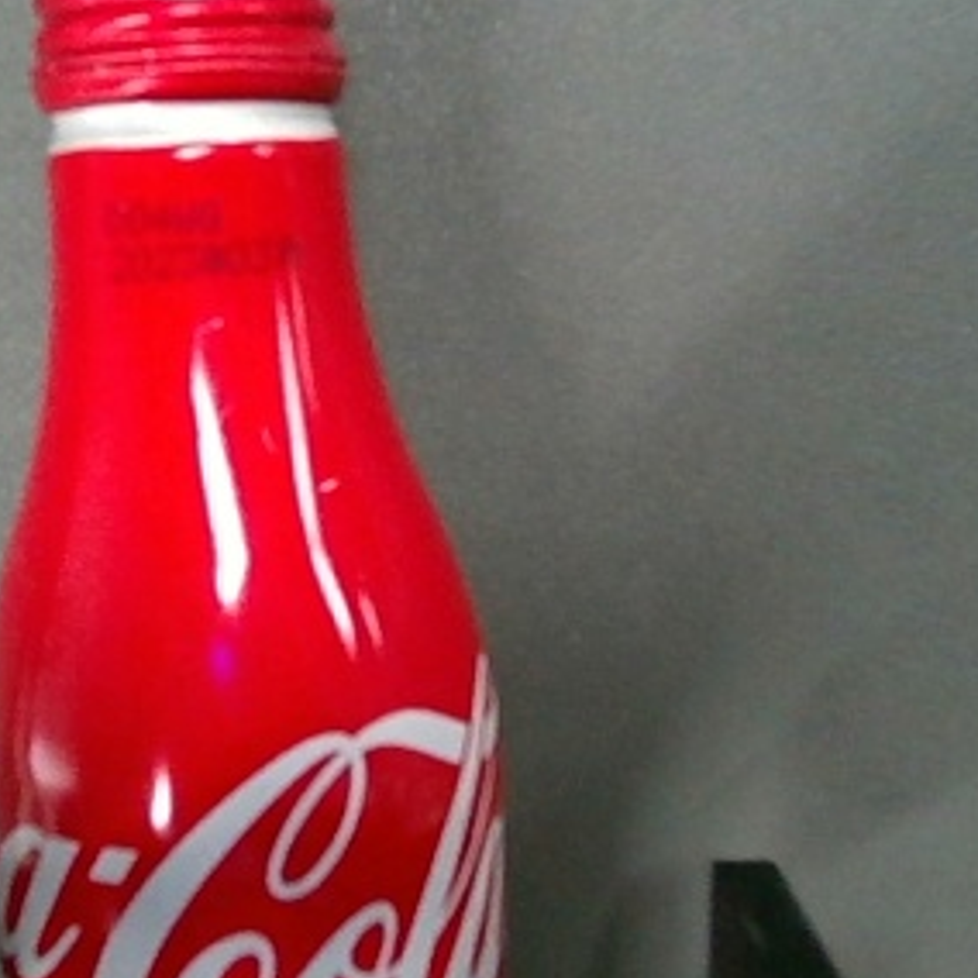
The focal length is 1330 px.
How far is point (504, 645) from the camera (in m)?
0.160
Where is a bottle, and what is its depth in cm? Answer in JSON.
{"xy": [222, 607], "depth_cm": 11.3}
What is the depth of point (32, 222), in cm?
14.9
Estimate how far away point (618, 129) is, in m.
0.151
